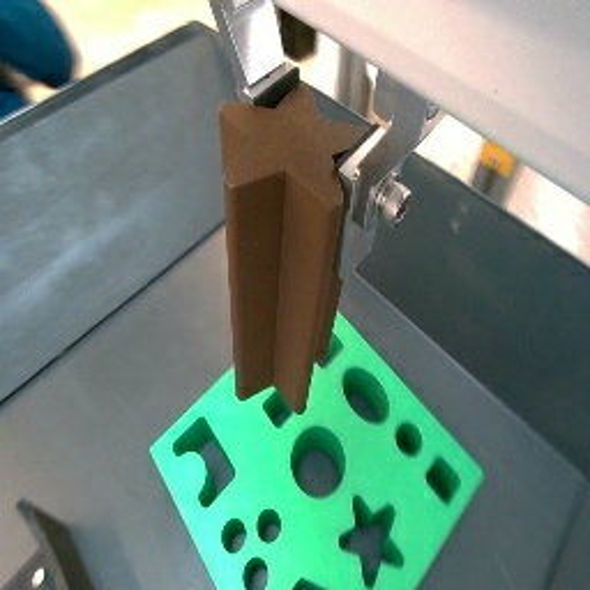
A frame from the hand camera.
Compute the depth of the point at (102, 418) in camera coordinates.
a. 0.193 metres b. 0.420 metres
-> b. 0.420 metres
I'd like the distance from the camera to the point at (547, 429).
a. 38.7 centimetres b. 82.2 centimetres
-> a. 38.7 centimetres
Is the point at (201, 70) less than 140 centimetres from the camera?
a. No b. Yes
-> b. Yes
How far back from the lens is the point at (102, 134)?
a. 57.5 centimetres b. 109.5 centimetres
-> a. 57.5 centimetres
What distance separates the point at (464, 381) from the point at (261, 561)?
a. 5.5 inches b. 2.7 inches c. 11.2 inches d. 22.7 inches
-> c. 11.2 inches
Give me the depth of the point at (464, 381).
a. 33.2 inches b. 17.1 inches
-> b. 17.1 inches
